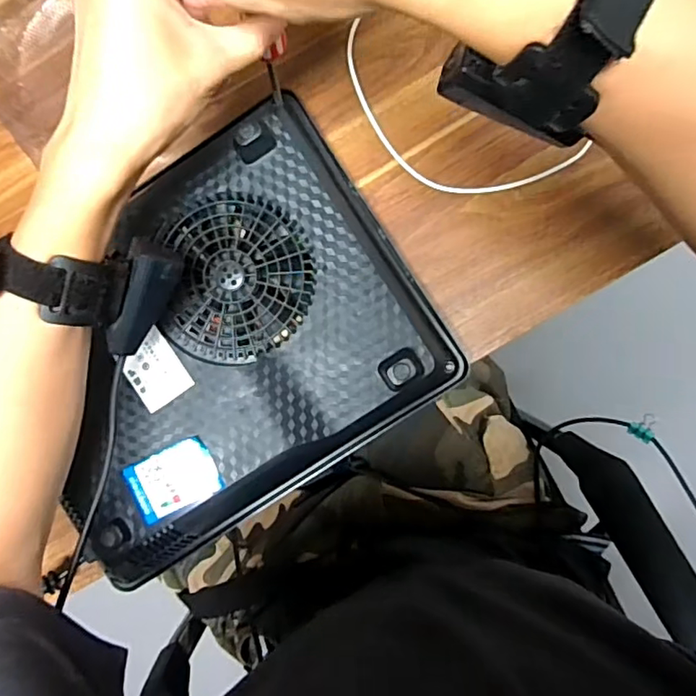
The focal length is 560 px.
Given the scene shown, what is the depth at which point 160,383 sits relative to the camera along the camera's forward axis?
1.387 ft

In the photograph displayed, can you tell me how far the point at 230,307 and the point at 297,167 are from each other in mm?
118

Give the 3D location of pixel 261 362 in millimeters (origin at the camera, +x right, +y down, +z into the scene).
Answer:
(-65, 11, 423)

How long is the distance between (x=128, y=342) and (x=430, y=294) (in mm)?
233

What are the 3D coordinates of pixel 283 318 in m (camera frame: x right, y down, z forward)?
(-0.048, -0.022, 0.420)

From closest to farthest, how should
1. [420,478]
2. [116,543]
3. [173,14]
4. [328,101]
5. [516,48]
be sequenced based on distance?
[516,48] → [173,14] → [116,543] → [328,101] → [420,478]

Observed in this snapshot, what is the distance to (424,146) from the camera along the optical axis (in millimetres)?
456

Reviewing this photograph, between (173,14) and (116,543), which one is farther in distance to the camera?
(116,543)

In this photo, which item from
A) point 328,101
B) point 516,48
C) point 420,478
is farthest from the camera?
point 420,478

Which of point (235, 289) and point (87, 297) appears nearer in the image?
point (87, 297)

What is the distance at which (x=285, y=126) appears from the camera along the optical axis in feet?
1.401

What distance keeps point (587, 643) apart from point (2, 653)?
0.997 ft

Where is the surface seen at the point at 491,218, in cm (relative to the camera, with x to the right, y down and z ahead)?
(11.6, -10.5, 45.5)

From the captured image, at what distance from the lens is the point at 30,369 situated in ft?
0.968

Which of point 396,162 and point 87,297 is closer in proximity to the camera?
point 87,297

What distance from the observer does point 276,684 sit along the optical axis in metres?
0.347

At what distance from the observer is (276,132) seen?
427mm

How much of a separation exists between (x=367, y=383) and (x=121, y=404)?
18.6cm

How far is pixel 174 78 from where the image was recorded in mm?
281

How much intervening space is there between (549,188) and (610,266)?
0.260ft

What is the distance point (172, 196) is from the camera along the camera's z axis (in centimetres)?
42.9

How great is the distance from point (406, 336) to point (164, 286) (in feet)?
0.585

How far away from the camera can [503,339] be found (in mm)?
456
